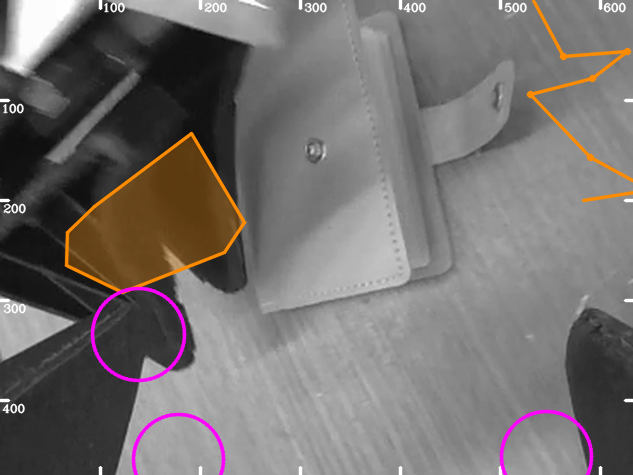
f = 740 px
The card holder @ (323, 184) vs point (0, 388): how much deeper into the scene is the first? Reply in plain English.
0.154m behind.
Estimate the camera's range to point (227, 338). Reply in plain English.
The camera is 0.308m from point (227, 338).
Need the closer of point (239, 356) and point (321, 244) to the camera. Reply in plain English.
Point (321, 244) is nearer the lens.
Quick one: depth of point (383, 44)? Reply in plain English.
0.283m or so.
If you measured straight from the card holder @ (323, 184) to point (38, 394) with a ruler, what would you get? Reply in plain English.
Best guess: 0.162m.
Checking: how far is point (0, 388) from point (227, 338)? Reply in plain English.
roughly 0.207m
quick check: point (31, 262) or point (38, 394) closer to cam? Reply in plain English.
Closer: point (38, 394)
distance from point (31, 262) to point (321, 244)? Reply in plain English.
Best guess: 0.093m.
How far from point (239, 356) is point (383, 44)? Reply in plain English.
Around 0.137m, point to point.
